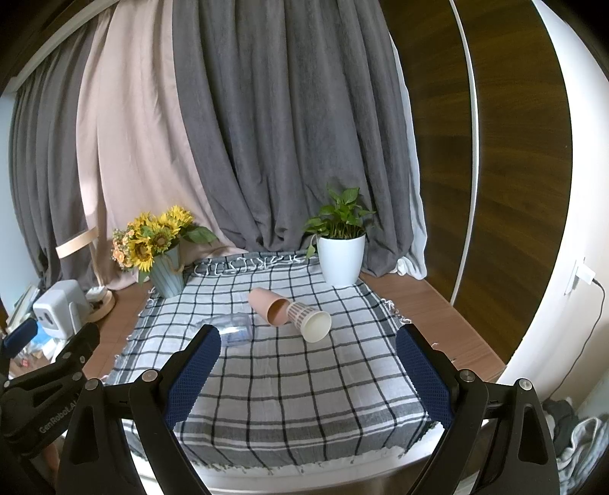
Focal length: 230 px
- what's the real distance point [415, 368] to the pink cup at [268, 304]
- About 44.7 centimeters.
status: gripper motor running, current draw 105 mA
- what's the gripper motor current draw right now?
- 105 mA
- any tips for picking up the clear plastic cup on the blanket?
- Grip it lightly around the sides so the thin plastic doesn't get crushed.
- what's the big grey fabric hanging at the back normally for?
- covering a window, blocking light
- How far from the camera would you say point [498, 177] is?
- About 33.6 centimeters.
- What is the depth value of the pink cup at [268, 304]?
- About 51.1 centimeters.
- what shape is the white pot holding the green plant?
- round, slightly tapered cylinder
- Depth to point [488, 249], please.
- About 40.2 centimeters.
